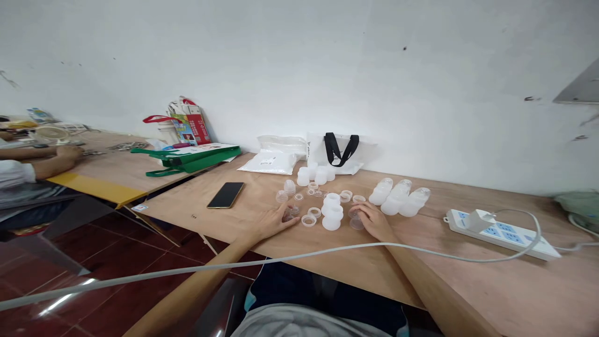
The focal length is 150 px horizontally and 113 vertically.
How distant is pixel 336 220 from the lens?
39.8 cm

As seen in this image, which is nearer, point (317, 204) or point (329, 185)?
point (317, 204)

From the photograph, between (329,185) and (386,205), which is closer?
(386,205)

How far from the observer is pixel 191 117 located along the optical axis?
798 mm

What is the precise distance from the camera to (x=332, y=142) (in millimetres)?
548

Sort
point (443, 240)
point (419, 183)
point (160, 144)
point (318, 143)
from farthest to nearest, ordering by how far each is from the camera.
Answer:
point (160, 144) > point (419, 183) > point (318, 143) > point (443, 240)

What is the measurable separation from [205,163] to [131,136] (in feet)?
3.546

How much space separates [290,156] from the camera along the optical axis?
0.743 metres

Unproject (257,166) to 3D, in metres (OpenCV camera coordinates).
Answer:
(-0.223, -0.021, 0.713)

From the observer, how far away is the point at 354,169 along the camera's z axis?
27.58 inches

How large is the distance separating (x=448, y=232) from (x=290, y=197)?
494 millimetres

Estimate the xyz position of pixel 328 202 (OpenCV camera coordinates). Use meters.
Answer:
(0.068, 0.121, 0.418)

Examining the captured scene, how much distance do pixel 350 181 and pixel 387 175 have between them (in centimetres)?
25.9

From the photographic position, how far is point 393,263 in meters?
0.345

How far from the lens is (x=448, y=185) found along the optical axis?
0.663 meters

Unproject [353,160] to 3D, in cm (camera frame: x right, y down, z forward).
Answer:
(22.7, -6.0, 68.5)

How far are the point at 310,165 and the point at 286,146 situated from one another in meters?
0.261

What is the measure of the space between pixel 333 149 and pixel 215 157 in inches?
23.74

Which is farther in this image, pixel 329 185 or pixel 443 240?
pixel 329 185

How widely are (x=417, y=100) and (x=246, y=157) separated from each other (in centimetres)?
144.2

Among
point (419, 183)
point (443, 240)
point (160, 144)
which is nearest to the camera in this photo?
point (443, 240)

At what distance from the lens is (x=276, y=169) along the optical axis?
0.669 meters

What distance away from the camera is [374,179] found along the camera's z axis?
72.6 centimetres
